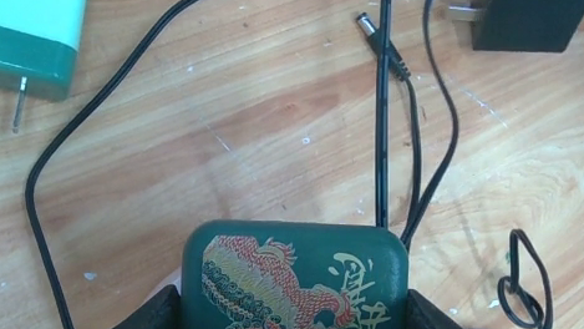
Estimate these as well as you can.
Query: To make the teal charger at (10,5)'s bounding box enclose the dark green block at (294,320) as well, do you extend it on the right or left side?
Result: Right
Query: If you kept only the pixel columns with index above width / 2, would the teal charger at (10,5) still be visible?
Result: No
